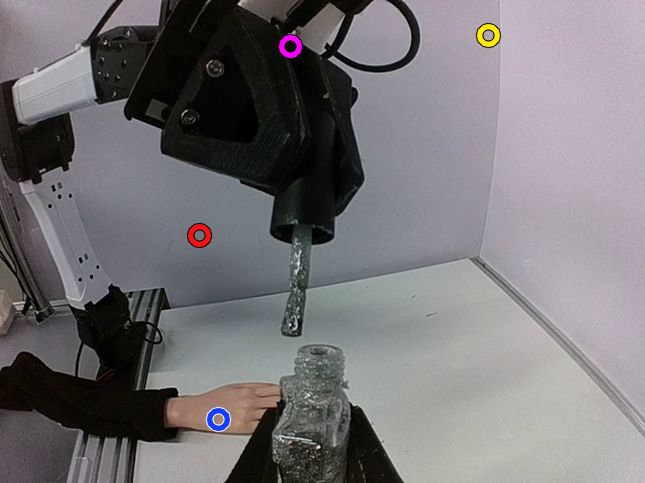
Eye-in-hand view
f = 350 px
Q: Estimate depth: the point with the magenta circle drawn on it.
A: It's about 12.4 centimetres away.
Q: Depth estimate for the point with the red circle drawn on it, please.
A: 64.0 centimetres from the camera.
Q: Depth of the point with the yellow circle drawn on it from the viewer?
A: Somewhere near 56.5 centimetres.
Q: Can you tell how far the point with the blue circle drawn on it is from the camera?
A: 40.2 centimetres.
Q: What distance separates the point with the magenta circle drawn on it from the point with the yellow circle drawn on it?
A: Looks like 66.8 centimetres.
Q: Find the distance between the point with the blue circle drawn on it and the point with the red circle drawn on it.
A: About 35.4 centimetres, straight-line.
